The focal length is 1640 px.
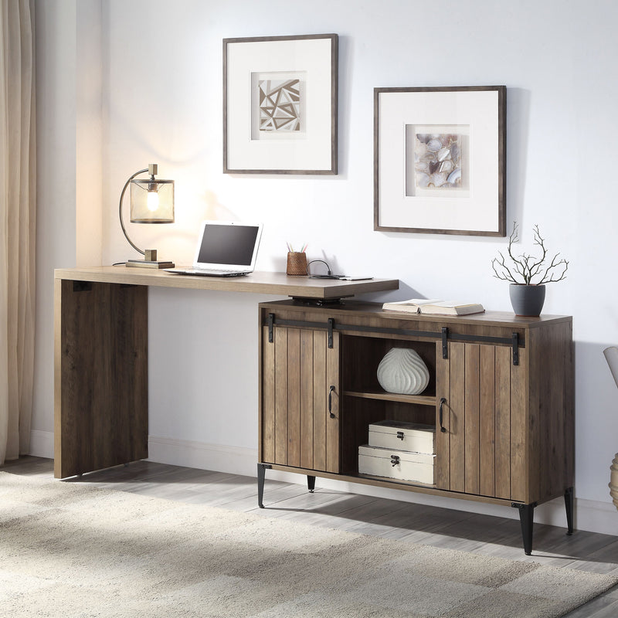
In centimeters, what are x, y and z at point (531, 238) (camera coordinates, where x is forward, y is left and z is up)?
(648, -88, 28)

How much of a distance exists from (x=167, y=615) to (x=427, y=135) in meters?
2.65

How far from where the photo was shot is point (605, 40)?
20.1 feet

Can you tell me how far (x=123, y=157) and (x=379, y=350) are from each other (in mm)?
2040

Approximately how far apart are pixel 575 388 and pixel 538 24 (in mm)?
1423

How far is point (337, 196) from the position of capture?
7273mm

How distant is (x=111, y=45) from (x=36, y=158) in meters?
0.69

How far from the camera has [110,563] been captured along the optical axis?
5686 mm

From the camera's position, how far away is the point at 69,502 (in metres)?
6.97

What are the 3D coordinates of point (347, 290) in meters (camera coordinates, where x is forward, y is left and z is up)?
(6.47, -0.15, 0.07)

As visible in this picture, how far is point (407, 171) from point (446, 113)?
13.1 inches

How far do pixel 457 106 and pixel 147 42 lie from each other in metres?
2.05

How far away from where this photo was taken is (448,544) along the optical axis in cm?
611

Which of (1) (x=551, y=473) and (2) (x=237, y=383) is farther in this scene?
(2) (x=237, y=383)

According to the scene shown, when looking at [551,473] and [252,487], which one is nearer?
[551,473]

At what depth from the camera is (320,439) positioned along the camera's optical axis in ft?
21.8

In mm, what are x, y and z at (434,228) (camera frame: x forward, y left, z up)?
(6831, -524, 337)

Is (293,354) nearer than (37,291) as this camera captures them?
Yes

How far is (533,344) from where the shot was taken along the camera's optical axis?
5823mm

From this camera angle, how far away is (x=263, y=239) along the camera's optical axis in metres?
7.65

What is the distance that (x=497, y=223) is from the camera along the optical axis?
657 centimetres
